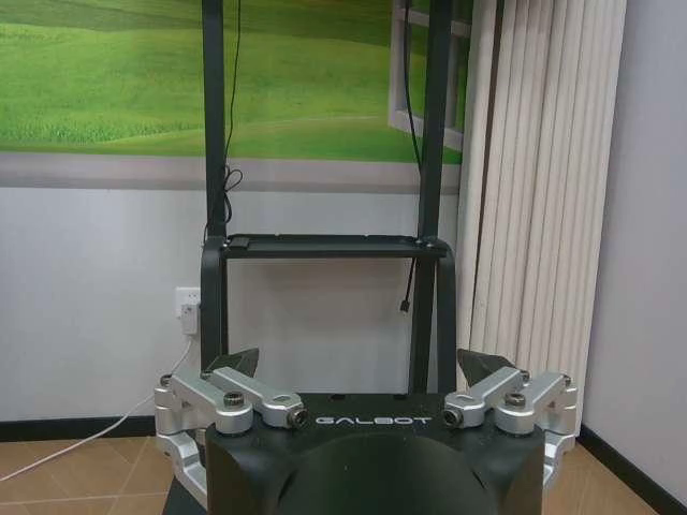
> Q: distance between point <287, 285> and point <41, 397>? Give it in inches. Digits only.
28.9
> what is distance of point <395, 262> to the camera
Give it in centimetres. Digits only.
118.6
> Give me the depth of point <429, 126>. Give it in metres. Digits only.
1.020
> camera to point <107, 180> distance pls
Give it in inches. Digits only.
41.4
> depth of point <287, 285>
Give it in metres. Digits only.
1.162
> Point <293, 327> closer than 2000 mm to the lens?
Yes.
